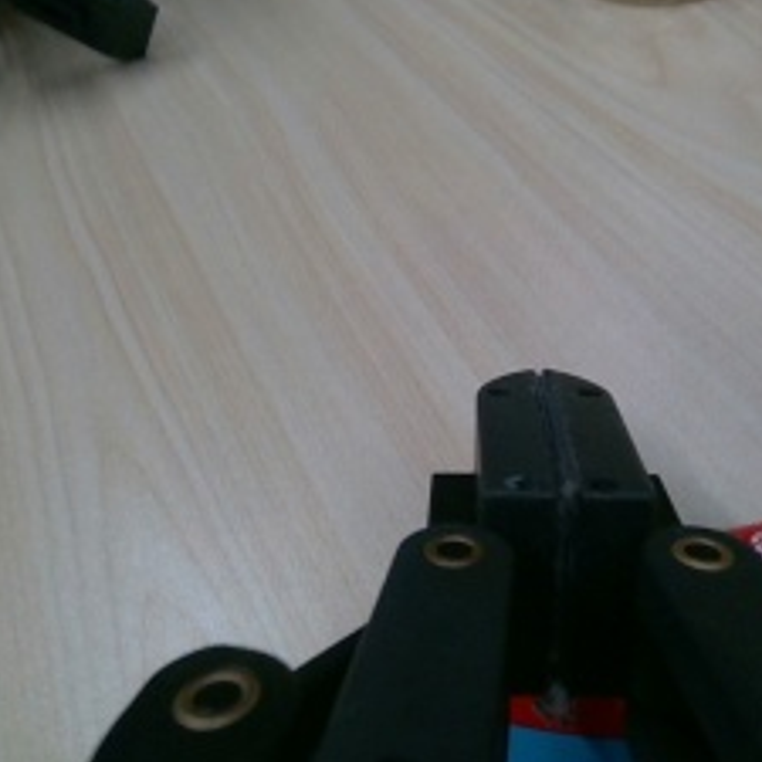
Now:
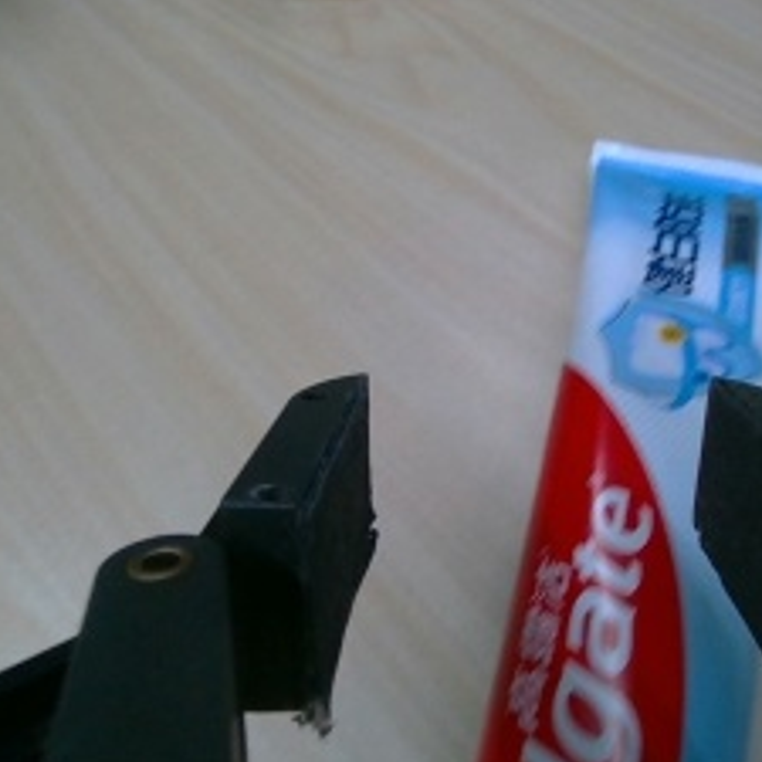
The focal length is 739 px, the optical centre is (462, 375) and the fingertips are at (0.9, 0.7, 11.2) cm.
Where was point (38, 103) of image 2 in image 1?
[289, 116]
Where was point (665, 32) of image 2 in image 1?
out of view
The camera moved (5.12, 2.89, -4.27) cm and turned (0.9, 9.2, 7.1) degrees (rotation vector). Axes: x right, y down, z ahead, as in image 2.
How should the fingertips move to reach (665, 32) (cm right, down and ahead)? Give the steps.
Same point in image 1: out of view, so can't triangulate
Estimated depth ≈ 23.7 cm
Right of the camera = (x - centre x) · depth / focal length = (665 - 462) · 23.7 / 739 = 6.5 cm
Down from the camera = (y - centre y) · depth / focal length = (32 - 375) · 23.7 / 739 = -11.0 cm
Offset = (right, down, depth) - fingertips = (6.5, -11.0, 23.7) - (0.9, 0.7, 11.2) = (5.6, -11.7, 12.5) cm
Between the fingers? no
